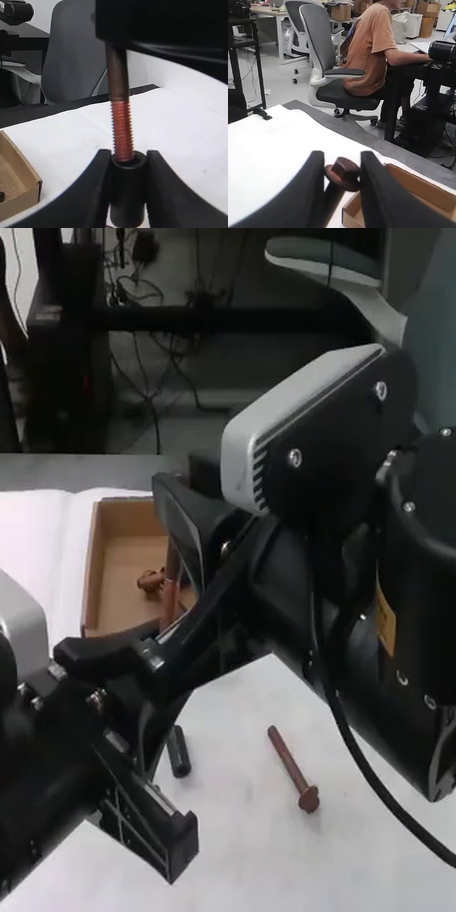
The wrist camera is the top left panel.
[request] What's the camera's distance to the copper bolt at pixel [121, 118]?
[reply] That's 10.0 cm.
[request] What's the length of the vector from the cardboard box at pixel [18, 166] to the copper bolt at pixel [121, 118]?
[reply] roughly 33.4 cm
[request] Pick the farther one: the upright black sleeve at pixel [127, 195] or the cardboard box at pixel [18, 166].
[reply] That would be the cardboard box.
[request] The copper bolt at pixel [121, 118], length end to end?
[reply] About 4.8 cm.
